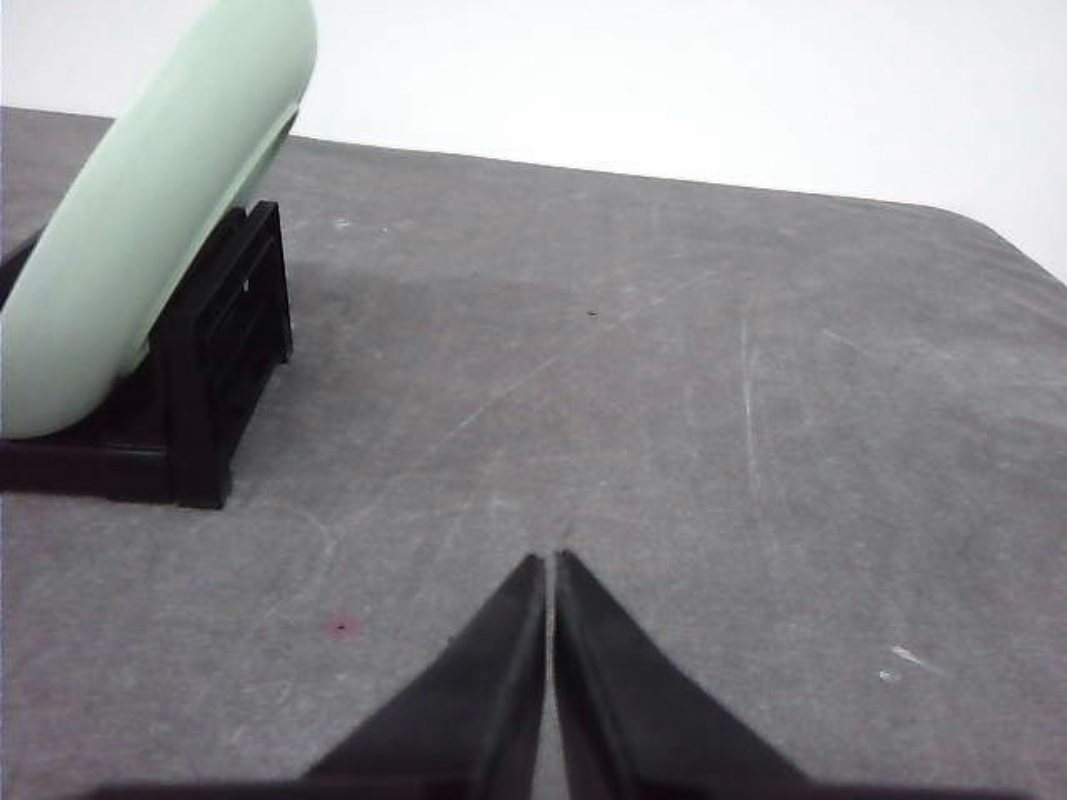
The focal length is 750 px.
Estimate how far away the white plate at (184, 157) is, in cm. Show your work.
Actual size ~ 4.1 cm
Edge pixels: (82, 171), (199, 248)
Size in pixels = sqrt((199 - 82)**2 + (248 - 171)**2) = 140 px
Depth = focal length * actual size / size in pixels = 750 * 4.1 / 140 = 22.0 cm
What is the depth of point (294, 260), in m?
0.467
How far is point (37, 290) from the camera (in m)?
0.196
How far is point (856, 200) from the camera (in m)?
0.697
